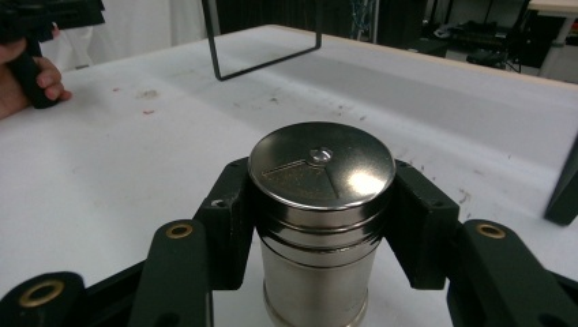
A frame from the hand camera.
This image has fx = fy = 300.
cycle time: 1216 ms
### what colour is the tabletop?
white

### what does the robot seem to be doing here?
It seems to be gripping a shiny metal container on the table.

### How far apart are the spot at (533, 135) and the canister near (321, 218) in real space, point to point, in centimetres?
approximately 29.0 cm

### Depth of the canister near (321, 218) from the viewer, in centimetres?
approximately 6.4 cm

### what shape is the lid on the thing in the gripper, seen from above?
round, like a disc

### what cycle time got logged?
1216 ms

